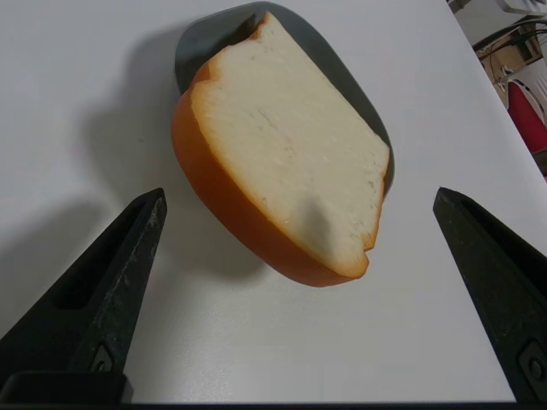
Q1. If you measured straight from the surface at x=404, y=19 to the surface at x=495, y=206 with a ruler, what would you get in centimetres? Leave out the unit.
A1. 23.3

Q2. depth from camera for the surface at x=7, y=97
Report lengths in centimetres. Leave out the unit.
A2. 13.3

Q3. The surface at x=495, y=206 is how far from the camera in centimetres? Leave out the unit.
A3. 39.6

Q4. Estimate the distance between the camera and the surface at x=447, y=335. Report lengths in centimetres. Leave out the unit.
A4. 25.5

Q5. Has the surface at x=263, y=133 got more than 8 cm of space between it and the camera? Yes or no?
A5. yes

